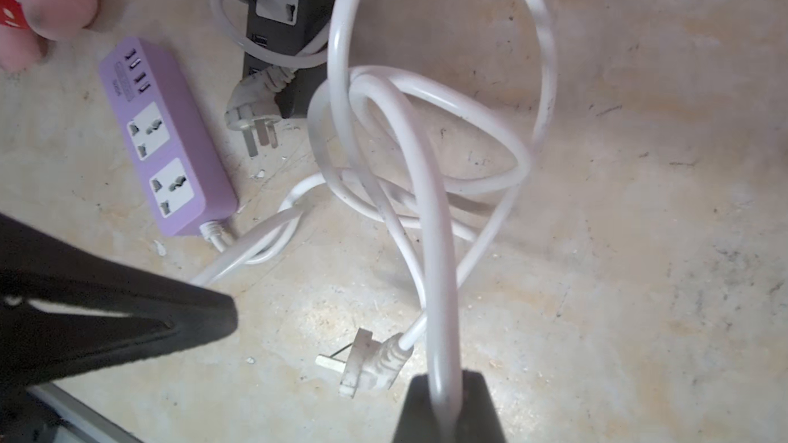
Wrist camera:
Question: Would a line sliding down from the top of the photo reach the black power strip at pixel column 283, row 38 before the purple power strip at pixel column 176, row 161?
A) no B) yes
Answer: B) yes

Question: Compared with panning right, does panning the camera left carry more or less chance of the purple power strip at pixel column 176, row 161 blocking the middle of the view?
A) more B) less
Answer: A) more

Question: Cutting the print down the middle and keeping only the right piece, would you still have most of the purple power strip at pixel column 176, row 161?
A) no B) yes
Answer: A) no

